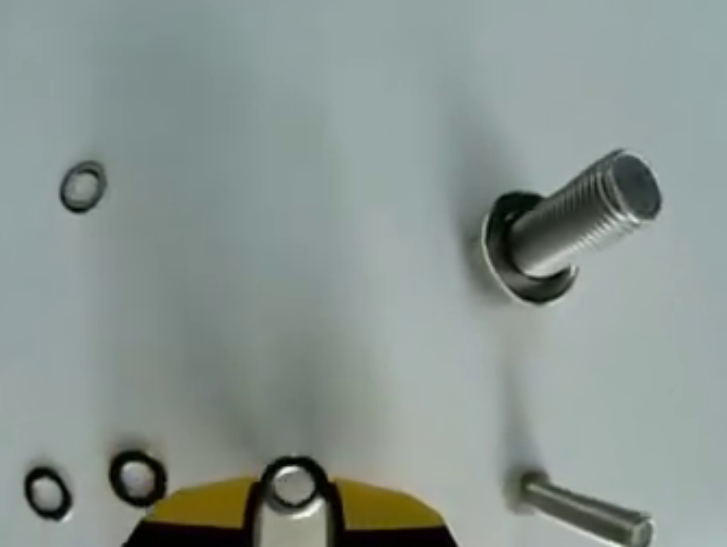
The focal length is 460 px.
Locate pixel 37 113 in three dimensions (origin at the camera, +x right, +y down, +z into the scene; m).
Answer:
(-0.121, -0.063, 0.136)

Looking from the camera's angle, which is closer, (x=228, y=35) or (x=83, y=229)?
(x=83, y=229)

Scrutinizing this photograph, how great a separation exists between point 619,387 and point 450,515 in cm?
7.8

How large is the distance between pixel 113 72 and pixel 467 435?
17.9 centimetres

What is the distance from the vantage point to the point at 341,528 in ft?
0.269

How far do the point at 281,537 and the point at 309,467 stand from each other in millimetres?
25

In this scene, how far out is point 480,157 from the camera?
159 mm

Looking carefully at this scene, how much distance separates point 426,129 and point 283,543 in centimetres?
14.4

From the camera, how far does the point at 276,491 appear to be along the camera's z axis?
0.121m

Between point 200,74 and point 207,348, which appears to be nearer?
point 207,348

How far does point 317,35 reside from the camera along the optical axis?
0.530 ft

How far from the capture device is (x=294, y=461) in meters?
0.121

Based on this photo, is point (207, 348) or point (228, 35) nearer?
point (207, 348)

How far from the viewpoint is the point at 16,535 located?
10.2 cm

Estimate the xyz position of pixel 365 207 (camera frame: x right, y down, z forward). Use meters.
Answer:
(0.001, -0.021, 0.147)

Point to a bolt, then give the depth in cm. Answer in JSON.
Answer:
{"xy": [574, 220], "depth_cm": 10.3}

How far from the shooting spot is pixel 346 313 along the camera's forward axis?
13.9 centimetres

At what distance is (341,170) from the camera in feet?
0.489
